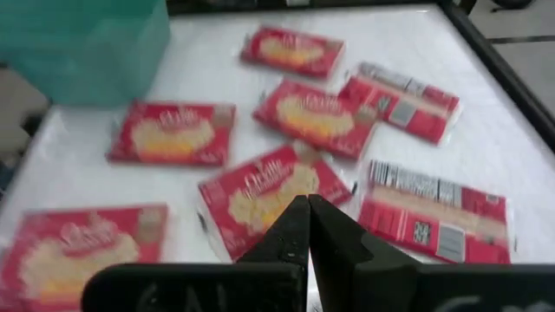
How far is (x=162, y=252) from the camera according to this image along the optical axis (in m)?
0.30

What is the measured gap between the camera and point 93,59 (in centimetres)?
34.7

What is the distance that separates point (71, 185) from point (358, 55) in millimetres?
482

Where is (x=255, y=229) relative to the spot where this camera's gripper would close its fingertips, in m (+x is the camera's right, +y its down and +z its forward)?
(-0.036, 0.060, 0.197)

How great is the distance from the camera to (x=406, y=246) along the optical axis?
29.8cm

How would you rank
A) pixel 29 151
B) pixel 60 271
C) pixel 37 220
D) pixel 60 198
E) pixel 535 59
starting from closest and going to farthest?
pixel 60 271 → pixel 37 220 → pixel 60 198 → pixel 29 151 → pixel 535 59

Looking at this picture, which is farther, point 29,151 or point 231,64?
point 231,64

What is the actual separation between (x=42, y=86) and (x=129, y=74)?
0.12m

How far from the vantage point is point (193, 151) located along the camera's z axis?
1.199ft

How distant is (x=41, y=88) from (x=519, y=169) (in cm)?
65.6

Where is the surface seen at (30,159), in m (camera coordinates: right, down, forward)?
(-0.333, 0.003, 0.372)

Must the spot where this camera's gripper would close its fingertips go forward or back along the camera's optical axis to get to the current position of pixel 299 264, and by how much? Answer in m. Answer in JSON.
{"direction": "back", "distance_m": 0.053}

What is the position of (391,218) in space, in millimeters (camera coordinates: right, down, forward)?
(125, 68, 309)

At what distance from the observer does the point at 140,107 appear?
0.41 m

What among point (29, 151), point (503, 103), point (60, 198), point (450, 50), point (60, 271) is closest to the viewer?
point (60, 271)

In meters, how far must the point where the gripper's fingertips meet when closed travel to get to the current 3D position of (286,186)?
0.23

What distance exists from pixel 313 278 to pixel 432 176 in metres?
0.20

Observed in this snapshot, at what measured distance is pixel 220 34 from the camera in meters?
0.54

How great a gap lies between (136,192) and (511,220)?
1.455 feet

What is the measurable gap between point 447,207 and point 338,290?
0.30 metres

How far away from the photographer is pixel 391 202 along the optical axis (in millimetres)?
321

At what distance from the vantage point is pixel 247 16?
57.9 centimetres

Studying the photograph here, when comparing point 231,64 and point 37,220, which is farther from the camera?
point 231,64

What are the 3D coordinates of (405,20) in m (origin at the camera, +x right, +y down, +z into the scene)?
(0.258, -0.279, 0.564)

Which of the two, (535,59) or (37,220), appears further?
(535,59)

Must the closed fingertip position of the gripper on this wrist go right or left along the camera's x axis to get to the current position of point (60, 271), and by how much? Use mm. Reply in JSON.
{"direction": "left", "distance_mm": 230}

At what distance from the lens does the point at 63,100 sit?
0.41 m
